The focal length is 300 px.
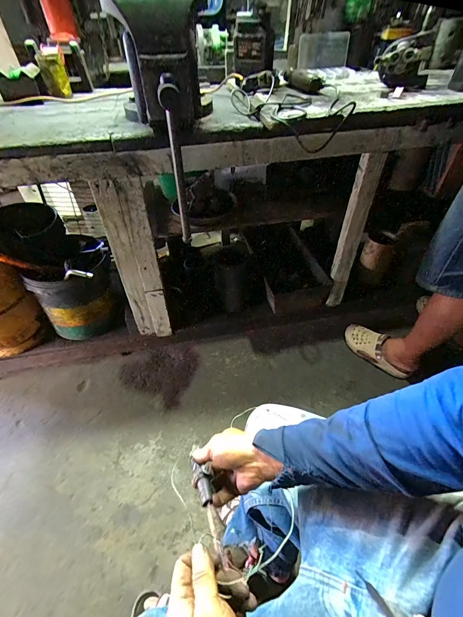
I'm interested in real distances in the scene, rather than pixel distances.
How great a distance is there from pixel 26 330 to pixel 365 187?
133.4 centimetres

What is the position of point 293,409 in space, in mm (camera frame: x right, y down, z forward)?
(117, 192, 564)

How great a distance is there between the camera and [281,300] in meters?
1.365

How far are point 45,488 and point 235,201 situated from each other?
118.1 centimetres

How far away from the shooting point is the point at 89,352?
1.263 meters

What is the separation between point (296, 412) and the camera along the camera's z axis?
554mm

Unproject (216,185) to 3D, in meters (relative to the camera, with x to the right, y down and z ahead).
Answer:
(-0.057, -0.458, 1.106)

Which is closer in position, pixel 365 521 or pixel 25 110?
pixel 365 521

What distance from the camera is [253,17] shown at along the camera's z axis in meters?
0.870

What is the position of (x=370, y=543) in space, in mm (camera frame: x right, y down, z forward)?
(166, 282, 357)

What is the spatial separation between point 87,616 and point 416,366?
1273 millimetres

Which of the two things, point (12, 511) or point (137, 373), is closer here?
point (12, 511)

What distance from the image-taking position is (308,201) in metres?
1.114

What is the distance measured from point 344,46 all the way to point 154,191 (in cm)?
87.2

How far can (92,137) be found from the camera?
0.746 metres

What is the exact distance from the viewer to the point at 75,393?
46.94 inches

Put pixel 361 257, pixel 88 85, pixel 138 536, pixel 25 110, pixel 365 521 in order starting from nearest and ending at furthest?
pixel 365 521, pixel 138 536, pixel 25 110, pixel 88 85, pixel 361 257

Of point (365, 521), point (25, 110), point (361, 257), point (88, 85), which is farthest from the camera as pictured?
point (361, 257)

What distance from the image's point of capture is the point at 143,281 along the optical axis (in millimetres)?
1060

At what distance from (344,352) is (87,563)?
109.8 centimetres

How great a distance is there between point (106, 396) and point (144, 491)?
0.395 m

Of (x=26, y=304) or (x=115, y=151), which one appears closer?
(x=115, y=151)

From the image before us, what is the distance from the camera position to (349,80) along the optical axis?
3.293 ft
